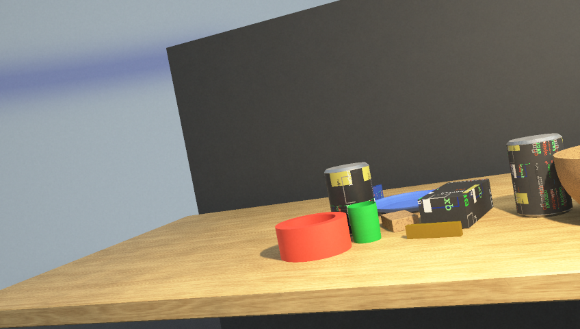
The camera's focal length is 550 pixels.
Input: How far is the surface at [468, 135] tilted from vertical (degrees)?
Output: 0
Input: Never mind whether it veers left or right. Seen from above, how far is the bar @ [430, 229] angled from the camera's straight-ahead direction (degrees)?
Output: 57
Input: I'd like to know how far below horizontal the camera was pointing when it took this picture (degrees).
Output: 3
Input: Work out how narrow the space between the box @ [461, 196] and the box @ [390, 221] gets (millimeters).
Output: 14
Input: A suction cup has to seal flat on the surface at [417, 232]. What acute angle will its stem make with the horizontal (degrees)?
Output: 0
